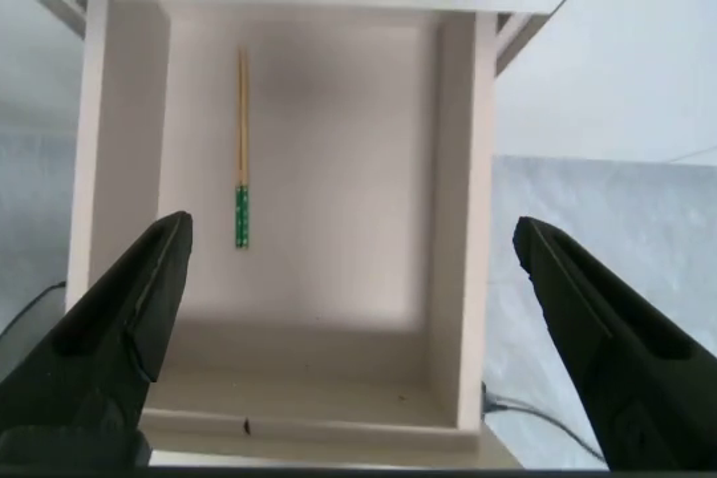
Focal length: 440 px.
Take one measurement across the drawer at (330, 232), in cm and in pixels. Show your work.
Actual size ~ 34.1 cm
Endpoints: (74, 218), (487, 241)
Apparent size = sqrt((487 - 74)**2 + (241 - 218)**2) = 414 px
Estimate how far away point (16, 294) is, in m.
0.88
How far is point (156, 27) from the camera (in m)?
0.45
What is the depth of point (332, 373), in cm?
49.7
